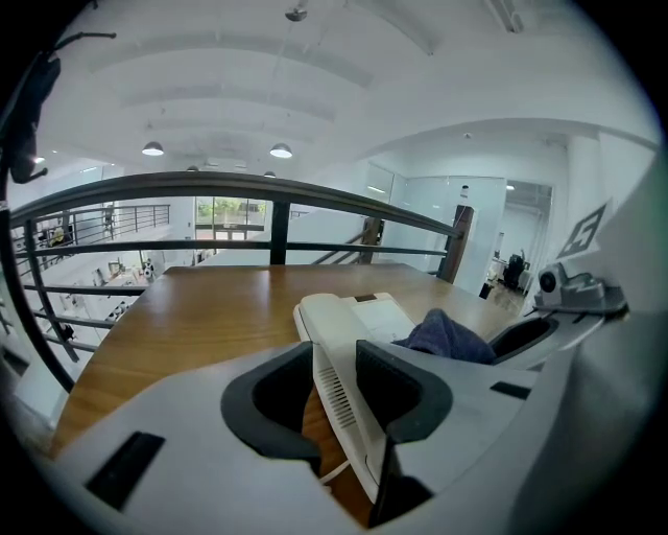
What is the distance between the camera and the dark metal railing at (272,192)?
about 48 cm
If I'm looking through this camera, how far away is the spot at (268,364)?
about 7 cm
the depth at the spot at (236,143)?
about 409 cm
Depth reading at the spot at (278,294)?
about 37 cm
